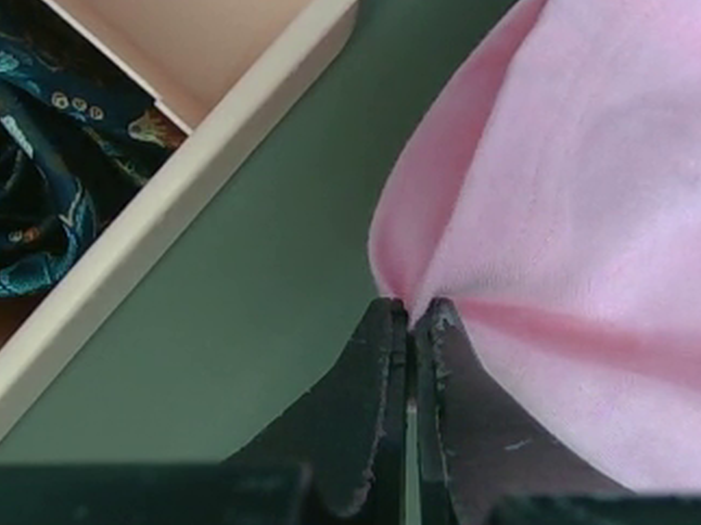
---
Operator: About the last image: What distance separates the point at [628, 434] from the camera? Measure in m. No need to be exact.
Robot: 0.20
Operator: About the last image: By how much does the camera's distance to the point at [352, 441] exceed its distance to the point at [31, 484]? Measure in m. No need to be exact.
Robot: 0.05
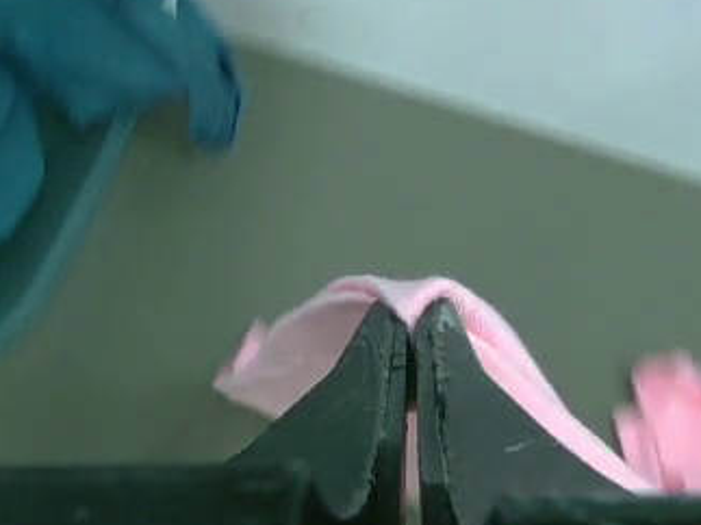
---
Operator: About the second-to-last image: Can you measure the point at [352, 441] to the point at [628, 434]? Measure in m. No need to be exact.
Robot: 0.14
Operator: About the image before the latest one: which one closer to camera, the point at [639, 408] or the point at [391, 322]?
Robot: point at [391, 322]
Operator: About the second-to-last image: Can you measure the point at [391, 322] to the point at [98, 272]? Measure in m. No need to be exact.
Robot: 0.05
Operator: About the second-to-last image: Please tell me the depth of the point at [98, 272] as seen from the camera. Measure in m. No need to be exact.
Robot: 0.14
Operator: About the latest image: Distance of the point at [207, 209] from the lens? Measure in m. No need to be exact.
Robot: 0.62
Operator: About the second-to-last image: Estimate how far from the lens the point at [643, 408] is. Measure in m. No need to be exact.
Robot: 0.20
